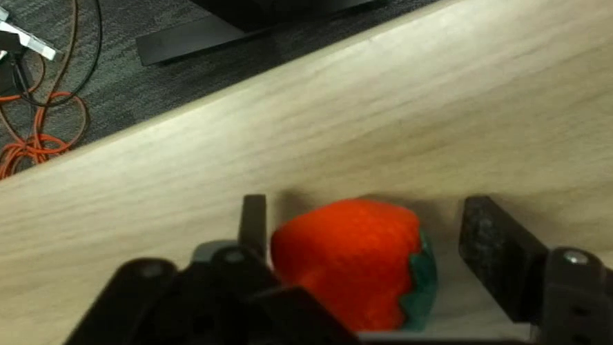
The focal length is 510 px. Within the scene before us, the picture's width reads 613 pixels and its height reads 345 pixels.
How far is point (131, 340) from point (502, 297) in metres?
0.100

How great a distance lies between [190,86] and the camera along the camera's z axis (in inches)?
49.53

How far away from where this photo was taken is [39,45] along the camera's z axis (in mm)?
1264

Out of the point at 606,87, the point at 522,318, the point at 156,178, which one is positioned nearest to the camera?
the point at 522,318

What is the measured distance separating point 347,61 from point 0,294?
0.163 meters

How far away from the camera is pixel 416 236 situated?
0.476 ft

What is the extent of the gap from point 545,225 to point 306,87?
89 mm

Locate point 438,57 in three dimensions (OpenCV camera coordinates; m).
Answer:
(0.042, -0.037, 0.164)

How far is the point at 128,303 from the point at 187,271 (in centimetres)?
2.3

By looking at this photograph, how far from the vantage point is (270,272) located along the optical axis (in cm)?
11.6

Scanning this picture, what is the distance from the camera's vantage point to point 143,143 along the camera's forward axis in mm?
181

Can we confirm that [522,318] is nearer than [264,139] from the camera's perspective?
Yes

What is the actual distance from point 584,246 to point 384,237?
72mm

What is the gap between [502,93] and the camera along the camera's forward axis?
163mm

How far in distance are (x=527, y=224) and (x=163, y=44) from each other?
3.828ft

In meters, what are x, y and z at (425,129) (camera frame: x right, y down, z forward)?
(0.039, -0.014, 0.168)

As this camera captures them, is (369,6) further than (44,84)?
No

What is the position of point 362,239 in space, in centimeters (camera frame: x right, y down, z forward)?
(1.5, 1.8, 14.2)

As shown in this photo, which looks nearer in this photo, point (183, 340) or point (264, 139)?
point (183, 340)

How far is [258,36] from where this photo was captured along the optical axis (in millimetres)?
1206

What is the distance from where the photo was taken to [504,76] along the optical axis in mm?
162

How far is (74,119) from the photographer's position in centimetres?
130.8

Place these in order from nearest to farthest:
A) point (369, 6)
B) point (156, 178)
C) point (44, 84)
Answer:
1. point (156, 178)
2. point (369, 6)
3. point (44, 84)
